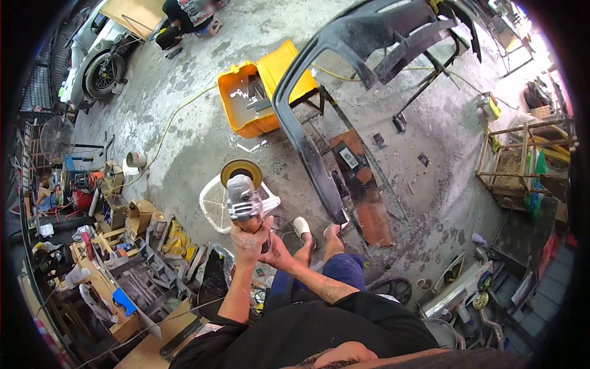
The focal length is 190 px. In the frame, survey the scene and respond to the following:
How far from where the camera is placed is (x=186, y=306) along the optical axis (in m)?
1.36

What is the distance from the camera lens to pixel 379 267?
1406mm

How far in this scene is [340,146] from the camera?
2.527 ft

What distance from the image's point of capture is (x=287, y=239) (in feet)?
4.83

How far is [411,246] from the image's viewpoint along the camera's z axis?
1.30 metres

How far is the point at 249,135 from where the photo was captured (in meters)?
1.01

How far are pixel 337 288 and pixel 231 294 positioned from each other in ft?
0.86

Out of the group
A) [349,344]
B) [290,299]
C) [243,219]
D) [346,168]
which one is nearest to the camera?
[349,344]

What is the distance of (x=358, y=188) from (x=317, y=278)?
0.46 metres

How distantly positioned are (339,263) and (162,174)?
1880 mm

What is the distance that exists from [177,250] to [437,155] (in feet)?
8.51

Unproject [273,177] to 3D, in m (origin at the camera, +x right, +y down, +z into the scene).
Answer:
(-0.158, -0.109, 1.419)

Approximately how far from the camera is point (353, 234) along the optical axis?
1.41m

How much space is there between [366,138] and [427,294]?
5.104 ft

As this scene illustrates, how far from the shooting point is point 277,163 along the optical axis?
1418 millimetres

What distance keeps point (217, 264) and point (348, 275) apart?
30.58 inches

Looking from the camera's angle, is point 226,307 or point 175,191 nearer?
point 226,307

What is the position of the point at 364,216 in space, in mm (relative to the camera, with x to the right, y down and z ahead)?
(311, 108, 788)

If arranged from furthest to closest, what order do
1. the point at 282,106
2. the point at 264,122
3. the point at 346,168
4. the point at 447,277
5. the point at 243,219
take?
the point at 447,277 > the point at 264,122 > the point at 346,168 > the point at 282,106 > the point at 243,219

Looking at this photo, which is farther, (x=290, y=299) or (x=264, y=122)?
(x=264, y=122)

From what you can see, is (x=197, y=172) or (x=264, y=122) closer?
(x=264, y=122)

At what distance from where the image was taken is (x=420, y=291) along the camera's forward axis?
4.203 feet

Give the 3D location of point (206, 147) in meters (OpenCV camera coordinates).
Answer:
(-0.773, -0.395, 1.510)
